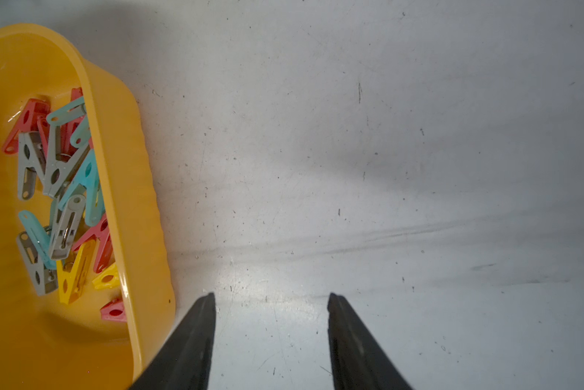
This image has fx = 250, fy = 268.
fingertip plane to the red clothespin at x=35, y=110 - 149 millimetres
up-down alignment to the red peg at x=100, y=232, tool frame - down: 48 millimetres
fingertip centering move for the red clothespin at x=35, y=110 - left: 209 millimetres, up: 34 millimetres
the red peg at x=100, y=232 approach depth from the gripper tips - 99 millimetres
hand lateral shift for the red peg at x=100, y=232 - left: 146 millimetres
